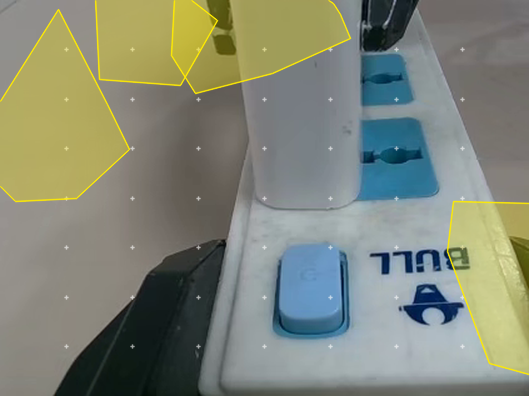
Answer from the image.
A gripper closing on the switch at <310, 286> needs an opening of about 0.012m.
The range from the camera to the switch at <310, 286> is 0.084m.
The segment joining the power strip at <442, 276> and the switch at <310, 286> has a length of 0.024m.
